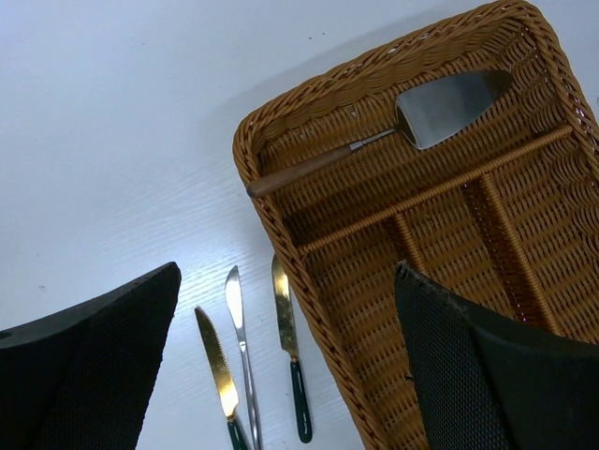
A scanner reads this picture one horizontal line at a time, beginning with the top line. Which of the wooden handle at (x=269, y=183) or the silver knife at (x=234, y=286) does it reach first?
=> the wooden handle
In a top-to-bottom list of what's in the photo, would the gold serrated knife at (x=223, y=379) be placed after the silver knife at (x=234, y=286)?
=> yes
